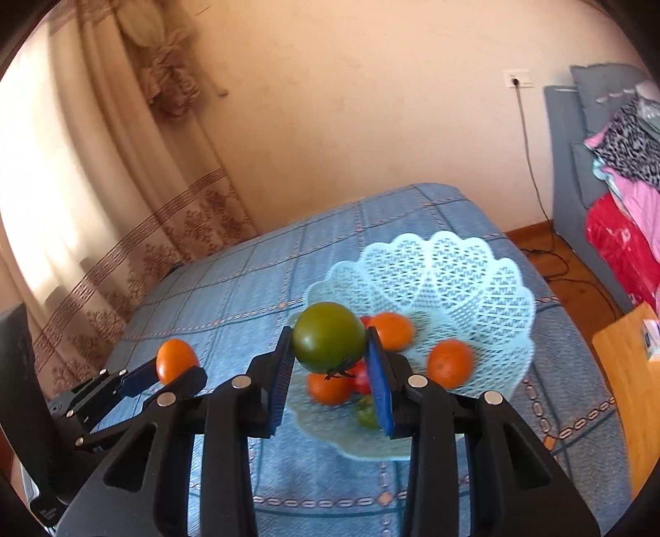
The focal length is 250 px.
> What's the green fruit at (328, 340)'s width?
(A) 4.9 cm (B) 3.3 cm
B
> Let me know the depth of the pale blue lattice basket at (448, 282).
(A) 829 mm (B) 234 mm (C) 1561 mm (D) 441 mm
B
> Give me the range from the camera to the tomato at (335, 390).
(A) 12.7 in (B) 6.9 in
B
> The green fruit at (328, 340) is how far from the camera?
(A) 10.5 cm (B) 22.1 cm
A
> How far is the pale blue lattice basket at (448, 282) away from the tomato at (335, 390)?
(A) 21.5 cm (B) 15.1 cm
B
